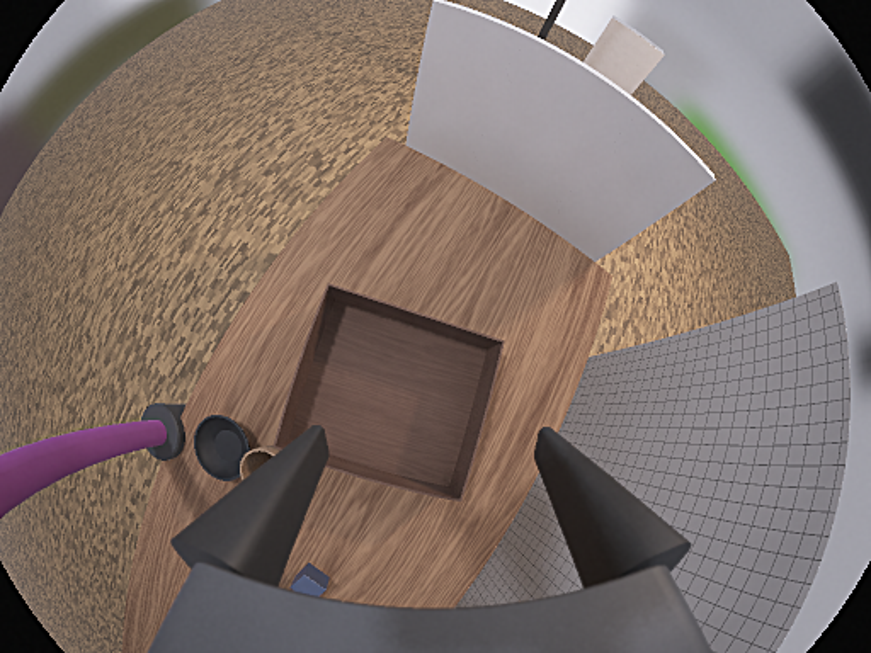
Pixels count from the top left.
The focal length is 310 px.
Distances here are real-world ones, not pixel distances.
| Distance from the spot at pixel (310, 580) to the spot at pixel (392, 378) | 325 mm |
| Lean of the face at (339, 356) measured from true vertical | 90° |
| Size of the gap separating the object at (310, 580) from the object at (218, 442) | 163 mm |
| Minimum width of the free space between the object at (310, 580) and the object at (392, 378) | 182 mm |
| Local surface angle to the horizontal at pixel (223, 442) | 2° |
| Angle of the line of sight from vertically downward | 17° |
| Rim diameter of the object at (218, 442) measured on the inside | 88 mm |
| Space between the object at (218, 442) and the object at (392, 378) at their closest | 49 mm |
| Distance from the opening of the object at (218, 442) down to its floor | 25 mm |
